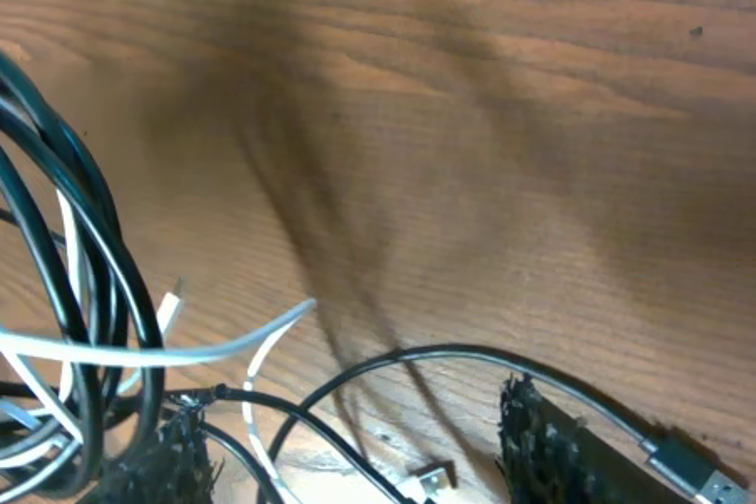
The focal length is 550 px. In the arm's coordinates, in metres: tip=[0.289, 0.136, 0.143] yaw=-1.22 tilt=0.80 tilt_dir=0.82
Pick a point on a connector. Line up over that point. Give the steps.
Connector: pixel (684, 466)
Where the gripper would land: (489, 422)
Gap right in the image ≈ 0.069 m
Gap up in the image ≈ -0.013 m
Image right, in the arm's axes = (cos(yaw), sin(yaw)) = (cos(-1.22), sin(-1.22)) = (0.344, -0.939)
Image up, in the arm's axes = (-sin(yaw), cos(yaw)) = (0.939, 0.344)
Move = gap right * image right + gap up * image up = 0.069 * (0.344, -0.939) + (-0.013) * (0.939, 0.344) = (0.012, -0.069) m
New position = tip + move = (0.289, 0.136) + (0.012, -0.069) = (0.301, 0.067) m
Distance to move = sqrt(0.012^2 + (-0.069)^2) = 0.070 m
Lined up already (within 0.02 m)? 0.070 >= 0.02, so no
